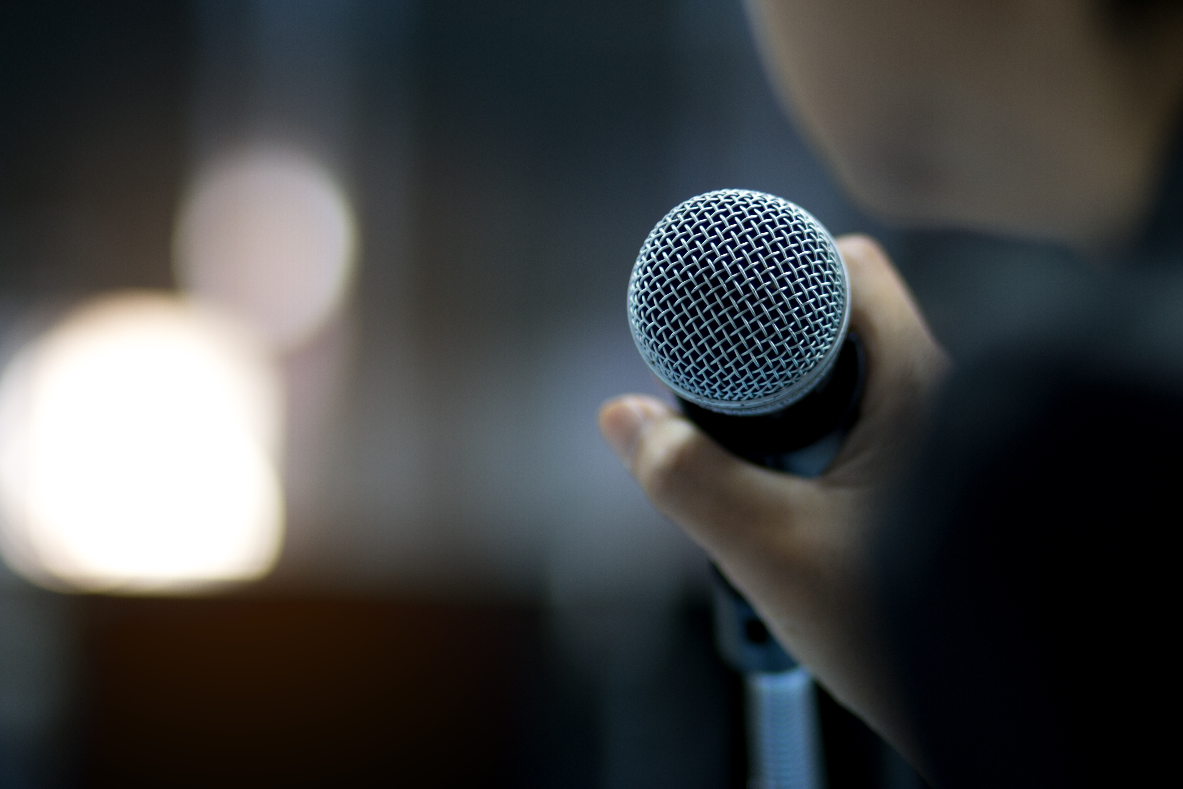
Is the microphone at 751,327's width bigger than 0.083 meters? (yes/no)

no

